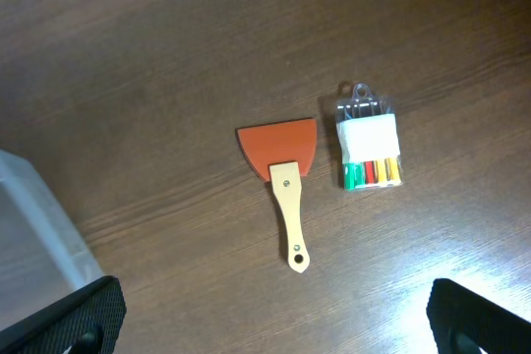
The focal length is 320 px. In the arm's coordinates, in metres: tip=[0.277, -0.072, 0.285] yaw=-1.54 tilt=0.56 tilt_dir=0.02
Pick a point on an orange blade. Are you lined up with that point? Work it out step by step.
Orange blade: at (278, 143)
Spot straight below the gripper: (272, 237)
Offset right in the image ≈ 0.008 m
Offset up in the image ≈ 0.115 m
Image right, in the arm's axes = (cos(yaw), sin(yaw)) = (cos(-1.54), sin(-1.54)) = (0.031, -1.000)
Image up, in the arm's axes = (-sin(yaw), cos(yaw)) = (1.000, 0.031)
Move = offset right × image right + offset up × image up = 0.008 × (0.031, -1.000) + 0.115 × (1.000, 0.031) = (0.115, -0.004) m
Target = tip + move = (0.277, -0.072) + (0.115, -0.004) = (0.392, -0.076) m
Length of the move = √(0.115² + (-0.004)²) = 0.115 m
Lined up (within 0.02 m)? 0.115 ≥ 0.02, so no
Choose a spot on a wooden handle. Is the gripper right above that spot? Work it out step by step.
Wooden handle: at (285, 171)
Spot straight below the gripper: (272, 237)
Offset right in the image ≈ 0.015 m
Offset up in the image ≈ 0.079 m
Image right, in the arm's axes = (cos(yaw), sin(yaw)) = (cos(-1.54), sin(-1.54)) = (0.031, -1.000)
Image up, in the arm's axes = (-sin(yaw), cos(yaw)) = (1.000, 0.031)
Move = offset right × image right + offset up × image up = 0.015 × (0.031, -1.000) + 0.079 × (1.000, 0.031) = (0.079, -0.013) m
Target = tip + move = (0.277, -0.072) + (0.079, -0.013) = (0.356, -0.085) m
Length of the move = √(0.079² + (-0.013)²) = 0.080 m
Lined up (within 0.02 m)? 0.080 ≥ 0.02, so no
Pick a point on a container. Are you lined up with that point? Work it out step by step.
Container: at (29, 264)
Spot straight below the gripper: (272, 237)
Offset right in the image ≈ -0.295 m
Offset up in the image ≈ -0.035 m
Image right, in the arm's axes = (cos(yaw), sin(yaw)) = (cos(-1.54), sin(-1.54)) = (0.031, -1.000)
Image up, in the arm's axes = (-sin(yaw), cos(yaw)) = (1.000, 0.031)
Move = offset right × image right + offset up × image up = -0.295 × (0.031, -1.000) + (-0.035) × (1.000, 0.031) = (-0.044, 0.294) m
Target = tip + move = (0.277, -0.072) + (-0.044, 0.294) = (0.233, 0.222) m
Length of the move = √((-0.044)² + 0.294²) = 0.297 m
Lined up (within 0.02 m)? 0.297 ≥ 0.02, so no
